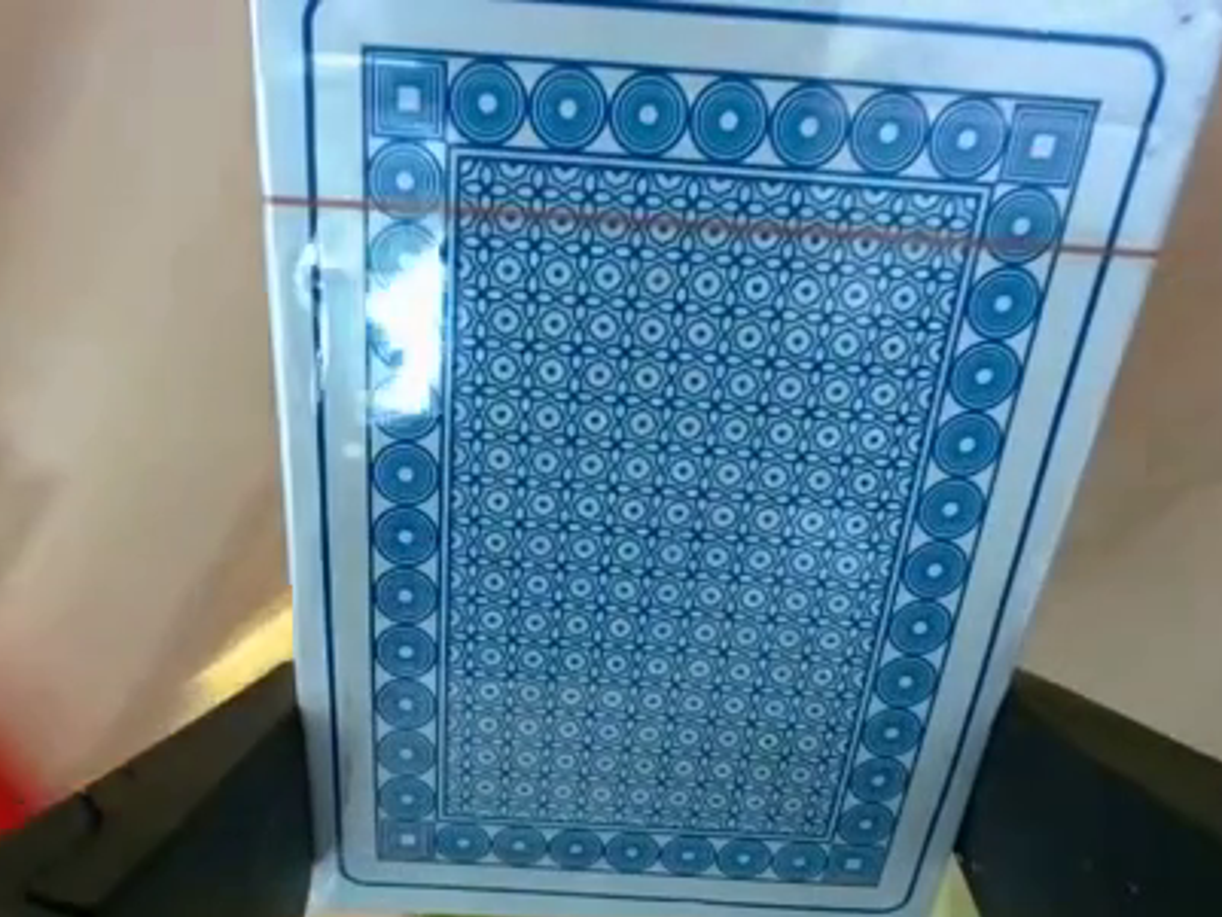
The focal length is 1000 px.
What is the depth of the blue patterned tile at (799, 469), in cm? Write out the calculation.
True size ~ 6.3 cm
Endpoints: (284, 469), (1083, 469)
Apparent size = 1083 - 284 = 799 px
Distance = focal length * true size / apparent size = 1000 * 6.3 / 799 = 7.9 cm
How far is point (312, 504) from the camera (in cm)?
8.1
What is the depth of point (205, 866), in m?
0.073
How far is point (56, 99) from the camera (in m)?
0.147
